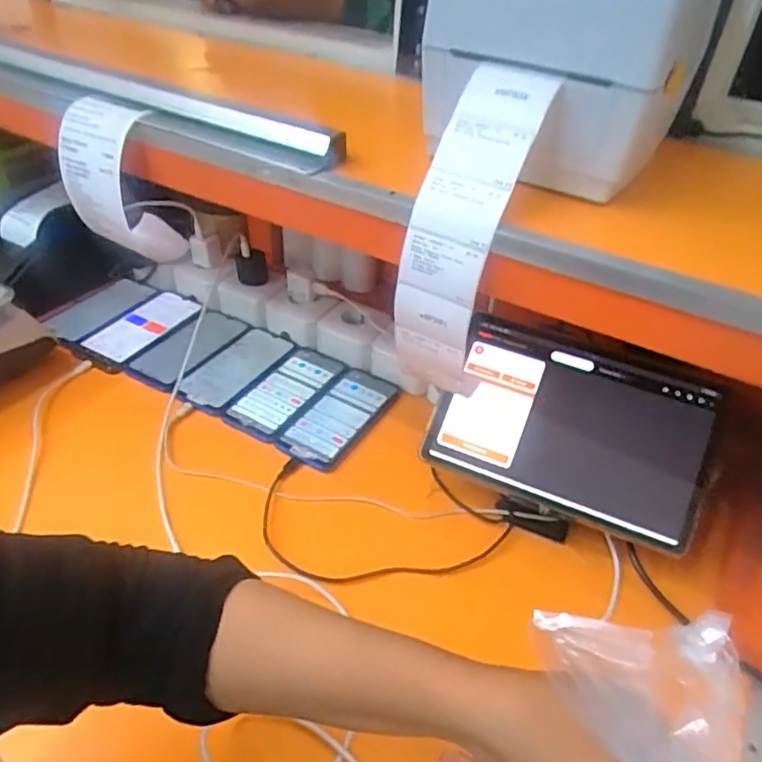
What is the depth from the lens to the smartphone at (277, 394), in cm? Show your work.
Opposite edges: (243, 430), (320, 354)
Physical span across the line of sight ≈ 13.3 cm
Span in pixels = √((320 - 243)² + (430 - 354)²) = 108 px
Focal length ≈ 600 px
Depth = focal length · physical span / span in pixels = 600 · 13.3 / 108 = 73.9 cm
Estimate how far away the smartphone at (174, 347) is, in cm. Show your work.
Opposite edges: (144, 381), (228, 315)
Physical span across the line of sight ≈ 14.0 cm
Span in pixels = √((228 - 144)² + (381 - 315)²) = 107 px
Depth = focal length · physical span / span in pixels = 600 · 14.0 / 107 = 78.5 cm
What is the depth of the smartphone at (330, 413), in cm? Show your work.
Opposite edges: (376, 377), (298, 460)
Physical span across the line of sight ≈ 13.2 cm
Span in pixels = √((376 - 298)² + (460 - 377)²) = 114 px
Depth = focal length · physical span / span in pixels = 600 · 13.2 / 114 = 69.5 cm
